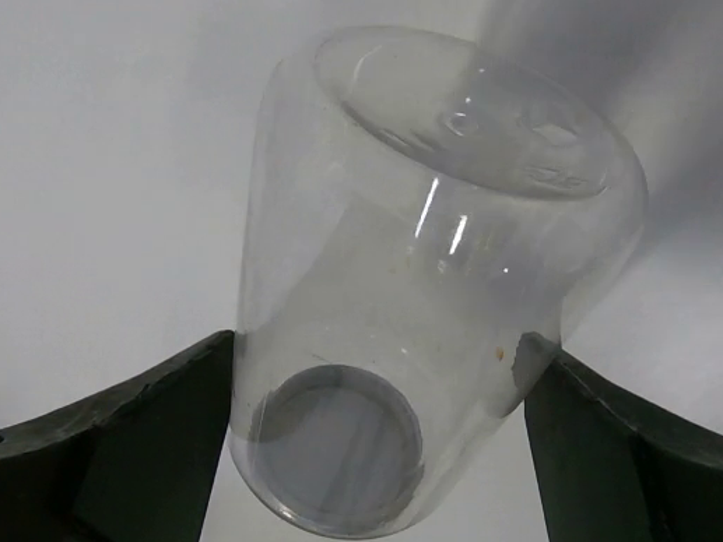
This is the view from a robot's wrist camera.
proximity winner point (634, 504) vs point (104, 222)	point (634, 504)
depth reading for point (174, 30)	21.0 cm
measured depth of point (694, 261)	14.9 cm
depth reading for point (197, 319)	30.6 cm
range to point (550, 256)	17.2 cm
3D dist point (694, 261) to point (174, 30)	19.7 cm
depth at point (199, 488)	12.3 cm
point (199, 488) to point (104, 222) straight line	22.4 cm
